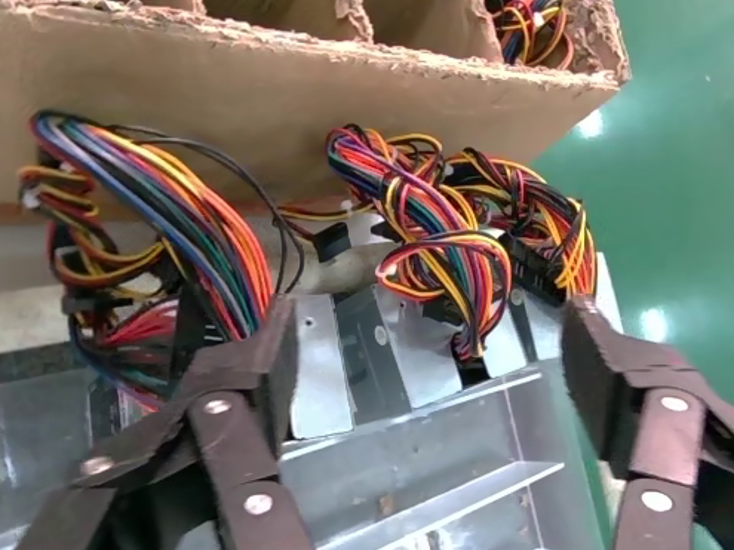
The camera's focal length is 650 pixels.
distance the spot at pixel (134,325) to the brown carton seen at (202,86): 10.4 centimetres
the brown carton seen at (202,86) camera range: 27.8 centimetres
closer: the spot at pixel (20,383) or the spot at pixel (134,325): The spot at pixel (134,325)
the spot at pixel (381,383) depth (from camera): 33.2 centimetres
Euclidean distance the spot at pixel (460,532) to the spot at pixel (381,383): 21.2 centimetres
front-most of the spot at pixel (541,2), the spot at pixel (410,460): The spot at pixel (541,2)
distance from camera to the spot at pixel (332,527): 42.9 centimetres
sensor-to-spot at pixel (460,532) distance: 47.9 centimetres
